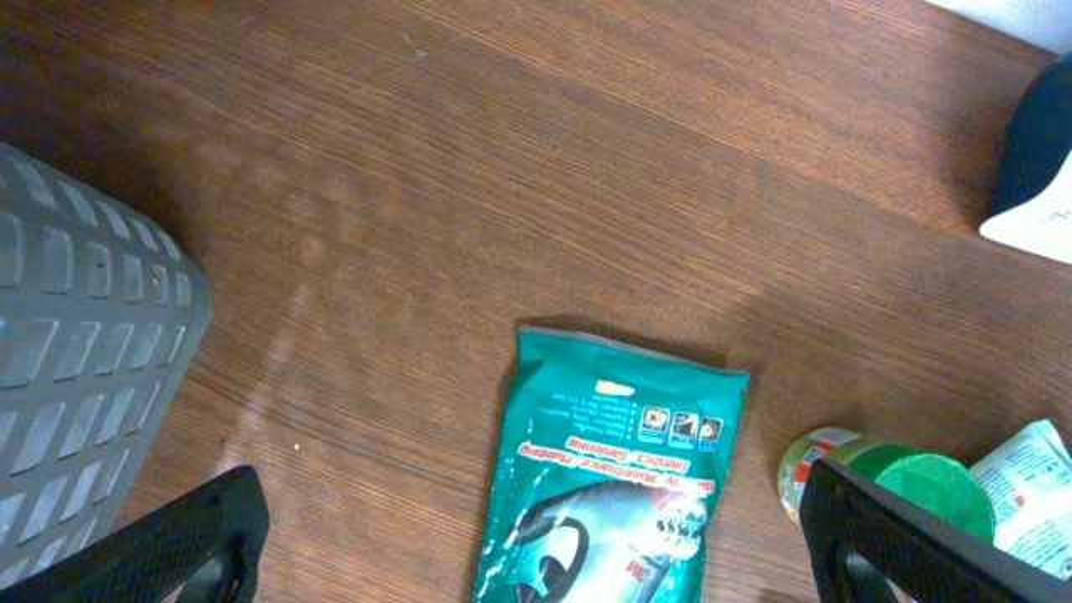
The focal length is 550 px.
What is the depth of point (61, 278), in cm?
18.7
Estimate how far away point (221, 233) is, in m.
0.33
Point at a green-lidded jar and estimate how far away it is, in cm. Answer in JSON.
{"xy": [913, 471], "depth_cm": 25.6}
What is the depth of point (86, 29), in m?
0.34
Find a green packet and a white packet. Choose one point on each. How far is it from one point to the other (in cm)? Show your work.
Green packet: at (623, 412), depth: about 31.2 cm
White packet: at (1022, 474), depth: about 31.6 cm
Offset across the image: about 23.9 cm
Depth offset = 31.6 - 31.2 = 0.4 cm
Straight-line distance = sqrt(offset across the image^2 + depth offset^2) = sqrt(23.9^2 + 0.4^2) = 23.9 cm
